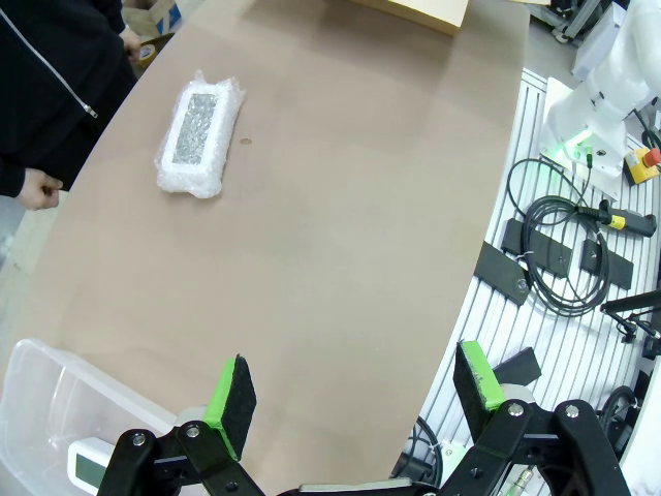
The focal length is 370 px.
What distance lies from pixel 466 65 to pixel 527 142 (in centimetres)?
24.6

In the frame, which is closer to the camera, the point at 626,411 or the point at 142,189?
the point at 142,189

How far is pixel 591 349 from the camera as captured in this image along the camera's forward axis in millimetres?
593

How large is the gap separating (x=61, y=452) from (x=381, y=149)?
65.5 cm

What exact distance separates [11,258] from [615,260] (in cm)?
209.9

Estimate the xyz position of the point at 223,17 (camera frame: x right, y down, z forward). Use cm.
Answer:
(-18.9, -41.8, 55.9)

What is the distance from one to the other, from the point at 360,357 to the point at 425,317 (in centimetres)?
9.5

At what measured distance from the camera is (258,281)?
0.462 m

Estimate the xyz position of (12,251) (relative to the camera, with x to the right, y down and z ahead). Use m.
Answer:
(-1.413, 0.002, 1.237)

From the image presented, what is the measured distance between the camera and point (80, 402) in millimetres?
417

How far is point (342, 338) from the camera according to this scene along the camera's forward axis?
450mm

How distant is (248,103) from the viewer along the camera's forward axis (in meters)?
0.518

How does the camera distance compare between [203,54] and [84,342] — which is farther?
[203,54]

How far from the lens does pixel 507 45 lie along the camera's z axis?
1.851 ft

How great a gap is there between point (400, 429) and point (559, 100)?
72.4 cm

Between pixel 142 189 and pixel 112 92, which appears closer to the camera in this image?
pixel 142 189

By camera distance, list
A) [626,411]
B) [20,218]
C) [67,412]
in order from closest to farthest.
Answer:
[67,412], [626,411], [20,218]

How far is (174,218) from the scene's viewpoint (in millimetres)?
476

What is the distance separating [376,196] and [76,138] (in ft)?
1.866

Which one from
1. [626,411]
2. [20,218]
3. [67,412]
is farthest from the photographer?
[20,218]

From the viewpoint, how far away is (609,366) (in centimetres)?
58.6

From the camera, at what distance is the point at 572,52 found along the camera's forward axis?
5.543ft

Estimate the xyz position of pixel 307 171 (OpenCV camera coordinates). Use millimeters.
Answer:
(-30, -108, 496)
